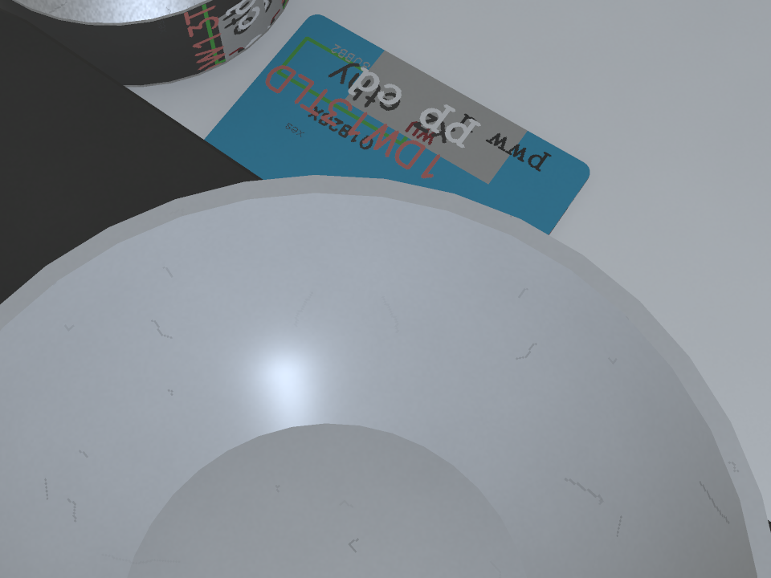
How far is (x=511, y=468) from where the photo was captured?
18.9cm

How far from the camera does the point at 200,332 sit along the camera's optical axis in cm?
18.8

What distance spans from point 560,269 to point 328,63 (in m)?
0.159

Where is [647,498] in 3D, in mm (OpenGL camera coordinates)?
(37, -30, -174)

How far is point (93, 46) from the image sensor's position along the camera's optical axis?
294 millimetres

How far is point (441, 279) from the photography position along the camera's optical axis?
0.605 feet

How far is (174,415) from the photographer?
19.1 centimetres

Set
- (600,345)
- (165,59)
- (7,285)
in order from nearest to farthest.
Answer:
(600,345) < (7,285) < (165,59)

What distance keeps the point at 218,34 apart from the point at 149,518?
14.9 cm

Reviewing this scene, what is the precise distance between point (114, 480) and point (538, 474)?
0.065 m

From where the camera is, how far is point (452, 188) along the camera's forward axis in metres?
0.301

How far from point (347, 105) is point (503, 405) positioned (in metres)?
0.142

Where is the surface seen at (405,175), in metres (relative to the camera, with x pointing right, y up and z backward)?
(0.005, 0.028, -0.303)

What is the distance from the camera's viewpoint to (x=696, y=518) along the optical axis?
166 millimetres

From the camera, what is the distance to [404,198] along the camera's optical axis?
177 millimetres

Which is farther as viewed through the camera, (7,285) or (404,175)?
(404,175)

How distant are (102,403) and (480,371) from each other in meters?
0.058

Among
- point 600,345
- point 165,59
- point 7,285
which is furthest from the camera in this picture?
point 165,59

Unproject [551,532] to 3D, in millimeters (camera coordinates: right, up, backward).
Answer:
(25, -37, -185)

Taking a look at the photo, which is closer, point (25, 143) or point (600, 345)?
point (600, 345)

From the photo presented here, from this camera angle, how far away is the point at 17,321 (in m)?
0.170

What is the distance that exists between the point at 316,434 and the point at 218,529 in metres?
0.021
